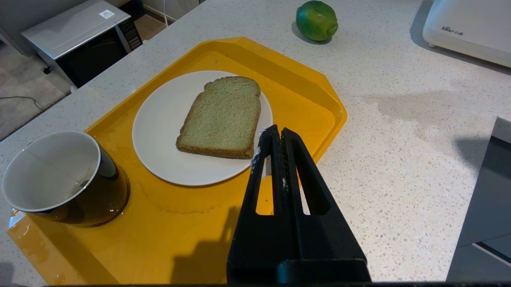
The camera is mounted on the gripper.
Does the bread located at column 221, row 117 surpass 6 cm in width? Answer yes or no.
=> yes
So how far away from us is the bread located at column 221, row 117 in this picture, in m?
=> 0.365 m
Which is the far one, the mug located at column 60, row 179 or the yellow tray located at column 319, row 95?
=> the yellow tray
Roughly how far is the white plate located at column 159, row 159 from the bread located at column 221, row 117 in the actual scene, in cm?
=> 10.1 cm
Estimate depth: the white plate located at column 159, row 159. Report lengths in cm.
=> 35.0 cm
